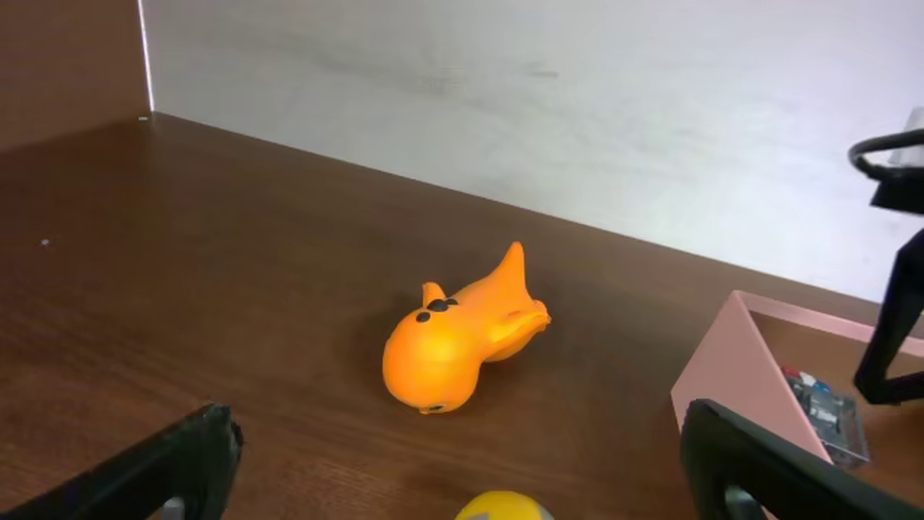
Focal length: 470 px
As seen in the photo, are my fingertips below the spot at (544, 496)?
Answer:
no
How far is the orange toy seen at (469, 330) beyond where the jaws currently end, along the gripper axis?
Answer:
17.8 centimeters
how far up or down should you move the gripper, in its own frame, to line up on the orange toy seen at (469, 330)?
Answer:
down by 9.8 centimeters
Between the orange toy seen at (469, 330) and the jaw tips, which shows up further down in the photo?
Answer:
the jaw tips
